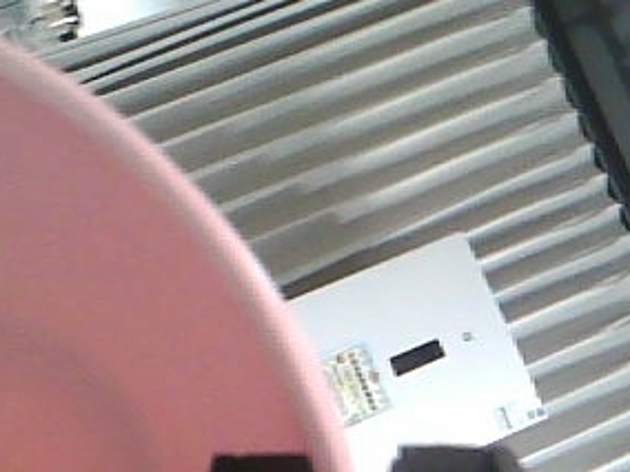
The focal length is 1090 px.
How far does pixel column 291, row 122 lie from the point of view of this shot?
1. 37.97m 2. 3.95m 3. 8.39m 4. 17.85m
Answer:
2
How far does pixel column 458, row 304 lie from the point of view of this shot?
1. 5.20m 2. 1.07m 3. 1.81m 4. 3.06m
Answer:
4
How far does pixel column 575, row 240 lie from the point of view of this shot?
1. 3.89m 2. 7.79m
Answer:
1
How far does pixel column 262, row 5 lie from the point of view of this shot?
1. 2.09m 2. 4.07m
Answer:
2
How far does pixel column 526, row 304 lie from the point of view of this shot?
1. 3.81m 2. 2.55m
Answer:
1
